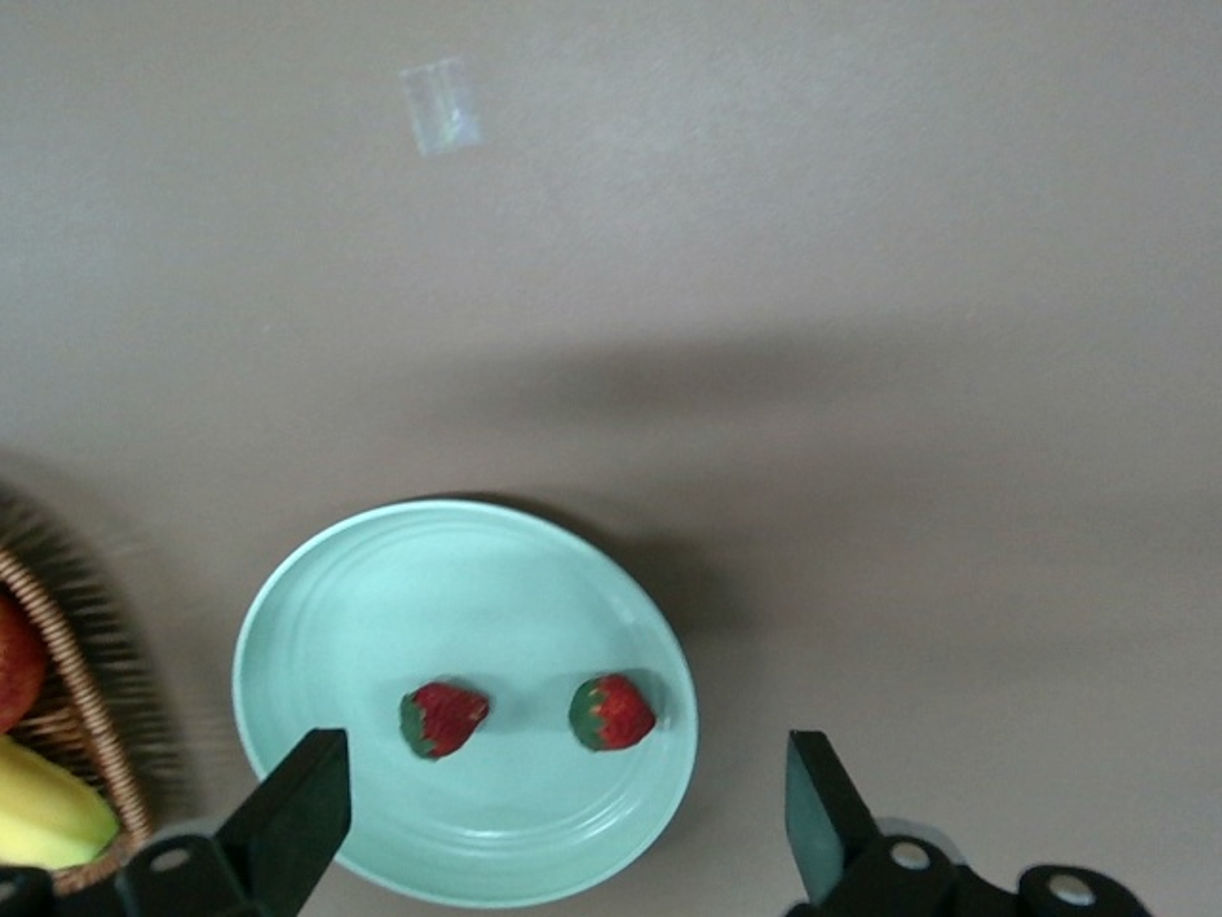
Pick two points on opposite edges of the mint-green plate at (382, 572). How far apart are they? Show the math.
Physical span ≈ 19.6 cm
Edge pixels: (314, 537), (624, 868)
Span in pixels = √((624 − 314)² + (868 − 537)²) = 453 px
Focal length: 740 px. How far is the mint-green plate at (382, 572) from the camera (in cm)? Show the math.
Depth = focal length × physical span / span in pixels = 740 × 19.6 / 453 = 32.0 cm
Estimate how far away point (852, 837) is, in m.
0.114
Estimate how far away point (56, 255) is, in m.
0.291
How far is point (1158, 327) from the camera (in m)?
0.266
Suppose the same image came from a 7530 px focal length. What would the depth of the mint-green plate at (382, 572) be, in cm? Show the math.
Depth = focal length × physical span / span in pixels = 7530 × 19.6 / 453 = 325.8 cm
